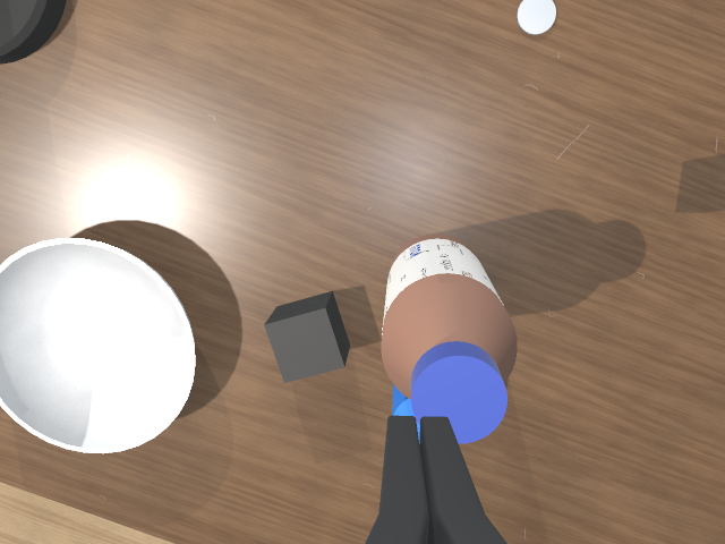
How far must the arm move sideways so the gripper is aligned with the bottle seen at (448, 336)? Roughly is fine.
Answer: 2 cm to the right
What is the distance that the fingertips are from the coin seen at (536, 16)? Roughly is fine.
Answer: 26 cm
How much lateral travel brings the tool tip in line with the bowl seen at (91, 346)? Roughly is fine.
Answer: 17 cm to the left
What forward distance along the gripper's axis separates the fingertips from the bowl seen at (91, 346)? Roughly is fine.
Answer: 23 cm
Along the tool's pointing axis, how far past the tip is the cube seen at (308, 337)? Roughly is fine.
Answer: 20 cm
